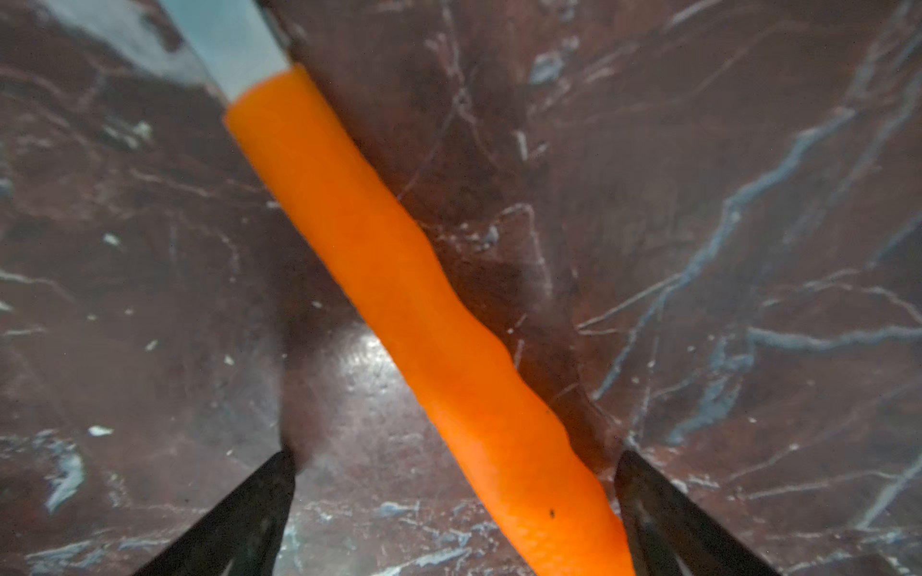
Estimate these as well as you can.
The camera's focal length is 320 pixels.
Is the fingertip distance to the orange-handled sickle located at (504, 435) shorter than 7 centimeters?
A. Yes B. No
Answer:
A.
